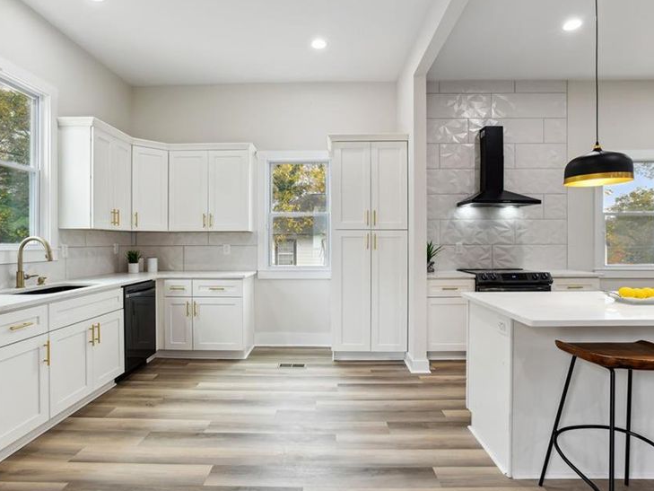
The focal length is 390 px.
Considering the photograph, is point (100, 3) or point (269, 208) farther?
point (269, 208)

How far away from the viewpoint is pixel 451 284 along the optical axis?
13.3ft

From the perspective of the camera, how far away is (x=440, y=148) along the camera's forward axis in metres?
4.59

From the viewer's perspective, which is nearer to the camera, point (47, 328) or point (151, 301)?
point (47, 328)

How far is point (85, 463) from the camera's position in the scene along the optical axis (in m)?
2.14

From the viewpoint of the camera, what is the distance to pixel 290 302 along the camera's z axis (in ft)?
15.2

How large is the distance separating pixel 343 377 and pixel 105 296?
2130mm

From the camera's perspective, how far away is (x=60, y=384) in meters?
2.55

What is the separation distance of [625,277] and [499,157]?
2.06 meters

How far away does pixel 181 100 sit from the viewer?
4625 millimetres

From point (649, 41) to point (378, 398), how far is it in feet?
13.7

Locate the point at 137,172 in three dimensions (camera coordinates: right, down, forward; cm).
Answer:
(-200, -77, 407)

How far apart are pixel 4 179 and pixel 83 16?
150cm

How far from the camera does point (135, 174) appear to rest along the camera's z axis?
406 cm

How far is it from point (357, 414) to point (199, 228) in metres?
2.64

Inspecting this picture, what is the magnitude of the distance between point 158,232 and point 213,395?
2184 millimetres

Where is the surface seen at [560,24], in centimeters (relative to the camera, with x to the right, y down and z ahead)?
(204, -193, 345)

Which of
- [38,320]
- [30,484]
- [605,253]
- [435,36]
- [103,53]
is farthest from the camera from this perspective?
[605,253]

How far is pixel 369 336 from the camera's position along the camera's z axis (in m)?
3.95

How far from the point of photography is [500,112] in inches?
182

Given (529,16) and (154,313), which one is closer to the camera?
(529,16)

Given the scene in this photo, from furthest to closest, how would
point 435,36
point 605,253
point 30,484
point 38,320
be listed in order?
point 605,253, point 435,36, point 38,320, point 30,484

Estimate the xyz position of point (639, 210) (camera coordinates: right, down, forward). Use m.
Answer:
(3.65, -0.41, 4.63)
